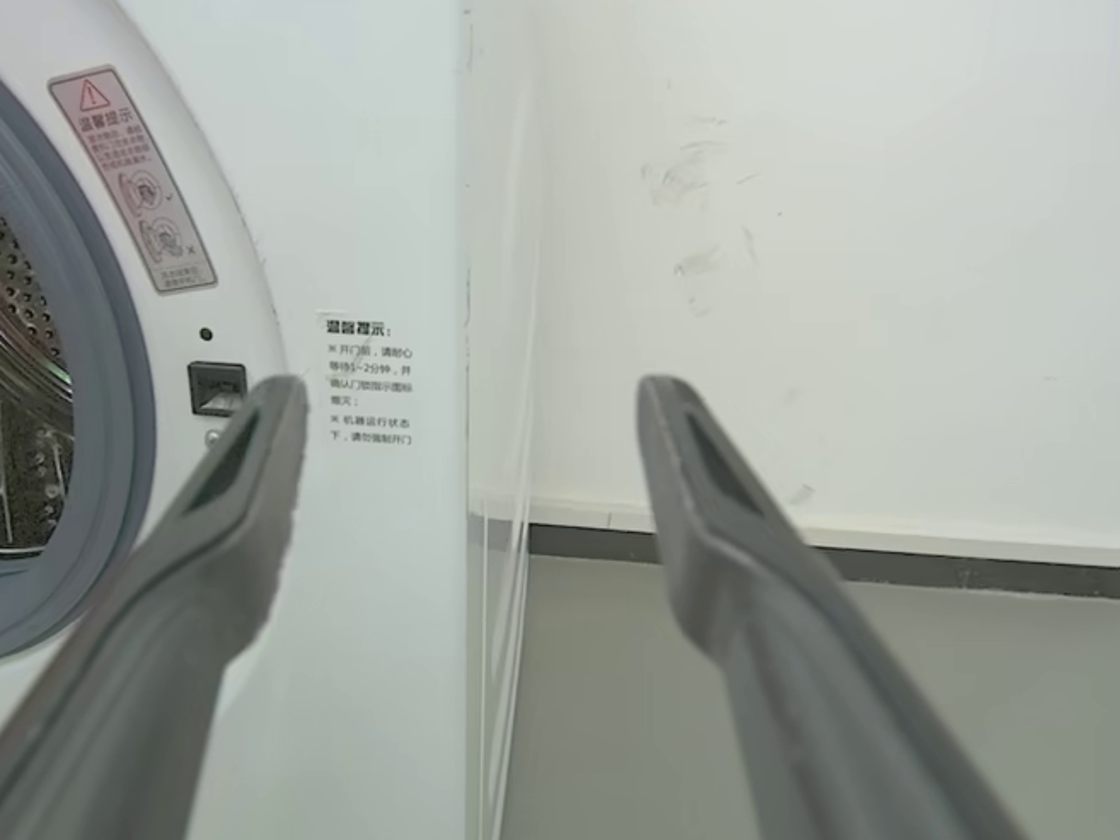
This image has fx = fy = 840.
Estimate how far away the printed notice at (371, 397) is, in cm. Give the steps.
Physical size ≈ 4.7 cm
Opposite edges: (368, 320), (374, 446)
Size in pixels = sqrt((374 - 368)^2 + (446 - 320)^2) = 126 px
Depth = focal length * physical size / size in pixels = 840 * 4.7 / 126 = 31.3 cm
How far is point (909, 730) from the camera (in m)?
0.065
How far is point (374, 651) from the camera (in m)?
0.340
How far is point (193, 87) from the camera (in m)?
0.265
